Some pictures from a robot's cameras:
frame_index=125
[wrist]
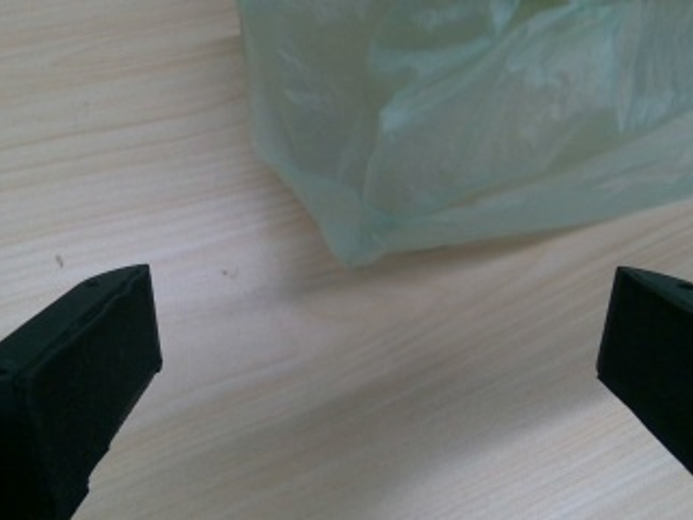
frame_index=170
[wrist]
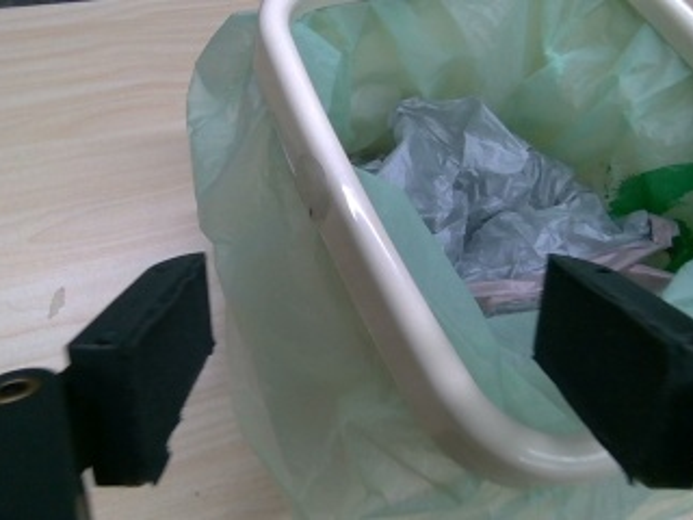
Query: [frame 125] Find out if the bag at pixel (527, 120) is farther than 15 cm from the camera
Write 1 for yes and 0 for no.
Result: 1
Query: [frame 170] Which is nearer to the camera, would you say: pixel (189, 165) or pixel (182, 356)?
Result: The nearer one is pixel (182, 356).
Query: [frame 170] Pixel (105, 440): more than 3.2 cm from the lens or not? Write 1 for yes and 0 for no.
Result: 1
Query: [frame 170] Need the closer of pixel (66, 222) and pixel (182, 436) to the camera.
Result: I'd say pixel (182, 436).
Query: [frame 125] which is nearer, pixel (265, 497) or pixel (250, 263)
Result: The nearer one is pixel (265, 497).
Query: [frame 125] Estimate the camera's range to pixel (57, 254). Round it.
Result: Somewhere near 20 cm.
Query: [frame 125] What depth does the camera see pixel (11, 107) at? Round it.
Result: Somewhere near 23 cm.
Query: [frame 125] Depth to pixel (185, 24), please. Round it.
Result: Its depth is about 27 cm.
